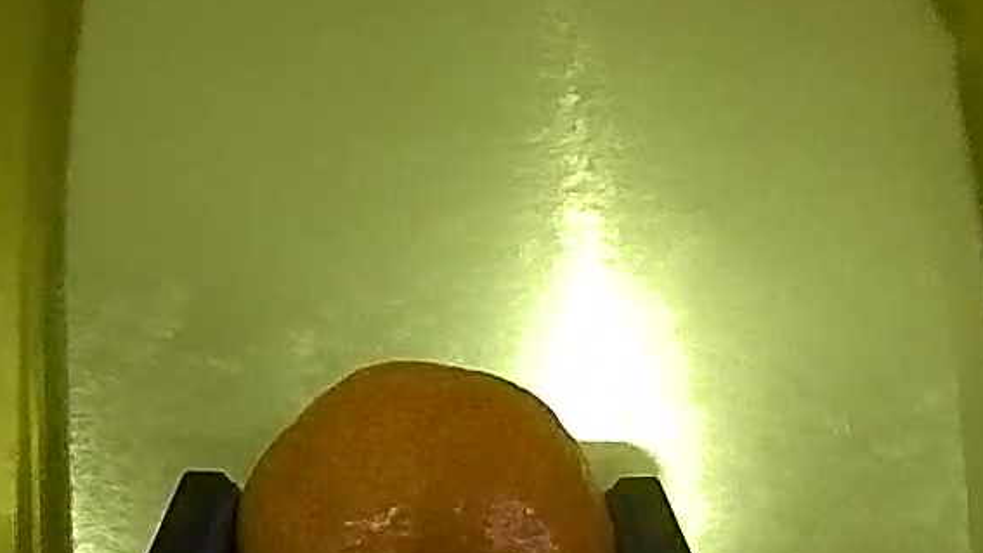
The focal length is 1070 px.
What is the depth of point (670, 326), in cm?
13.7
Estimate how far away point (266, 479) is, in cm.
10.7
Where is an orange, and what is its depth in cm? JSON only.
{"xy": [425, 541], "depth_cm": 9.8}
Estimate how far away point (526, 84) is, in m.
0.148
